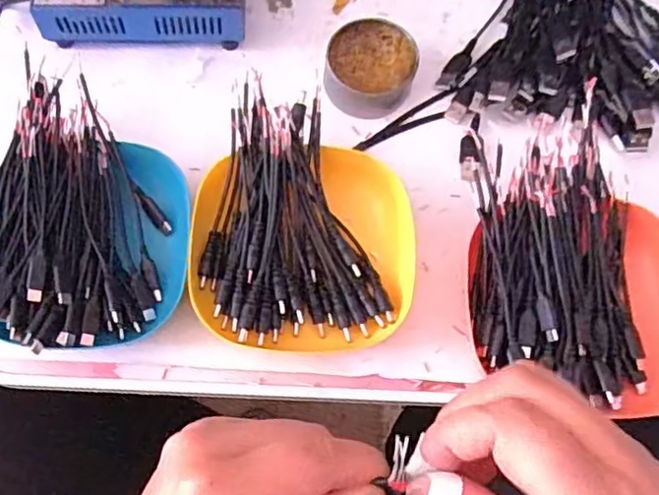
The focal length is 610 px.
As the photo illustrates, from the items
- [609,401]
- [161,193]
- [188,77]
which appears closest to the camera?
[609,401]

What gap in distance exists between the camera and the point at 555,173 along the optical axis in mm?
402

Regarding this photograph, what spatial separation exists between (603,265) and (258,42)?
28.8 cm

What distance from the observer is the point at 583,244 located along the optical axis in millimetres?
399

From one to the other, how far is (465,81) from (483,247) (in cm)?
13.6

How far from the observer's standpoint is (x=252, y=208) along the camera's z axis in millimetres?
388

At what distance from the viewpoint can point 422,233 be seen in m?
0.427

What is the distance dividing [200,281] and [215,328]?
33mm

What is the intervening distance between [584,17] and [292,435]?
16.13 inches

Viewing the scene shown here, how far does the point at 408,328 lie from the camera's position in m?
0.399

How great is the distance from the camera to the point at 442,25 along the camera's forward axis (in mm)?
491

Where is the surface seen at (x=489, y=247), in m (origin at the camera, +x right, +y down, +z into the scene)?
(0.097, 0.002, 0.393)

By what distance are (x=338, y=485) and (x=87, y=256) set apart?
23.9cm

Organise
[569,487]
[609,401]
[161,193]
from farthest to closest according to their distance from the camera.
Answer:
[161,193]
[609,401]
[569,487]

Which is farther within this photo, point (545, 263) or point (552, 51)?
point (552, 51)

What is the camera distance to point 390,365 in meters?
0.385

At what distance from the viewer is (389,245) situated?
40.5 centimetres

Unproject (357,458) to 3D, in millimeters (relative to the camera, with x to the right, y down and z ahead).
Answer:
(10, 75, 211)

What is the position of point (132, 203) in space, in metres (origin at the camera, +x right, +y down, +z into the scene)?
(-0.132, -0.029, 0.399)

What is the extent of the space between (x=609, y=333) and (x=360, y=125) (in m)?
0.214

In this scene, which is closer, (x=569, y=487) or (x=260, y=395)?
(x=569, y=487)

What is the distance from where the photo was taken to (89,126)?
397mm

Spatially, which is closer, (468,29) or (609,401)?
(609,401)
